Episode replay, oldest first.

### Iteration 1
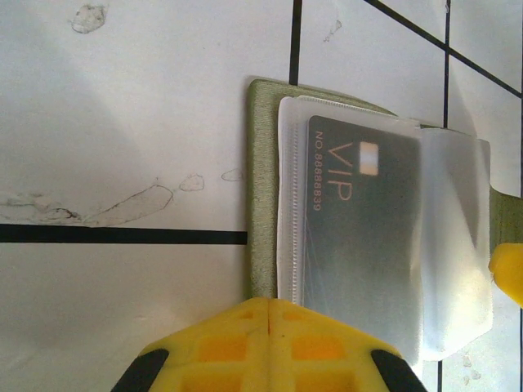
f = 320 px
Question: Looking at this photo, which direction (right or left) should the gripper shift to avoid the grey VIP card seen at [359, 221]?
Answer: Left

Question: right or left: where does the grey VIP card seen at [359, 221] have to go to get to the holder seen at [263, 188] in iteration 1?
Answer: Left


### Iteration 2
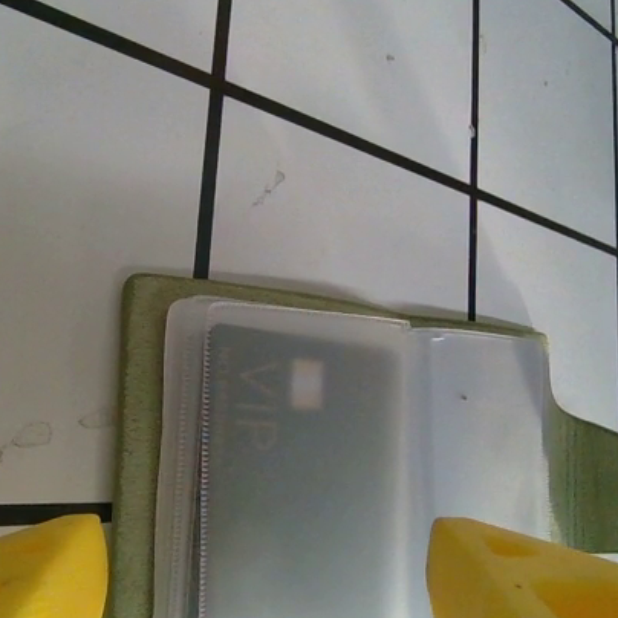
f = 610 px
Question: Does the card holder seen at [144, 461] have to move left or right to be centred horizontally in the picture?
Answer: Right

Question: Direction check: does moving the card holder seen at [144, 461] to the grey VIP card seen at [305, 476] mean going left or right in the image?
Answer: Right

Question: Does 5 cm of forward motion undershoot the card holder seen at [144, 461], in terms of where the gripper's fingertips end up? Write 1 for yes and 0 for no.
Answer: 0

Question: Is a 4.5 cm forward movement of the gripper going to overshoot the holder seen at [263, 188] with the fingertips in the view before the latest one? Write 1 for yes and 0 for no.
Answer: 1

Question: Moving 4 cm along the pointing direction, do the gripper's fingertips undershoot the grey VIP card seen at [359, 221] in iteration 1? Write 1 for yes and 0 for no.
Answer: 0

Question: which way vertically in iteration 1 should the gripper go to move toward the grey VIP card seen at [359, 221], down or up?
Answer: Up

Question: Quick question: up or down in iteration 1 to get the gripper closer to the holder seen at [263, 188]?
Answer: Up

